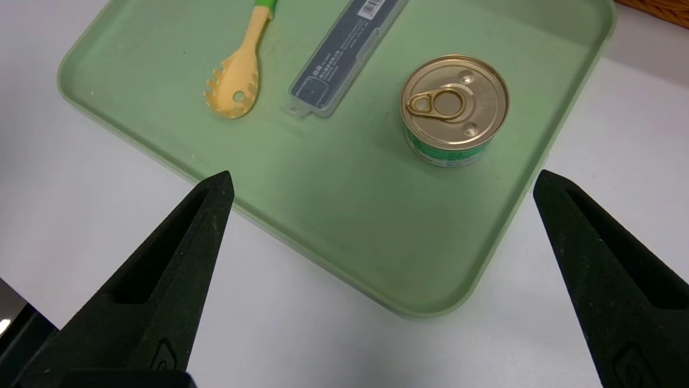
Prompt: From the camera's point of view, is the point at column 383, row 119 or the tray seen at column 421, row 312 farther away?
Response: I think the point at column 383, row 119.

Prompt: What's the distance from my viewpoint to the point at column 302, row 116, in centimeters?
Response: About 30.0cm from the camera.

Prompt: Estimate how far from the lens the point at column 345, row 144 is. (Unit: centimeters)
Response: 28.7cm.

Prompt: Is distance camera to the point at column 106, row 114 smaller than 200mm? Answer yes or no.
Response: no

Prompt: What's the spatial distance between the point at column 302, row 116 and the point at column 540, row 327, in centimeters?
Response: Around 21.5cm.

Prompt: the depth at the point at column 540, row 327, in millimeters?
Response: Close to 234mm.

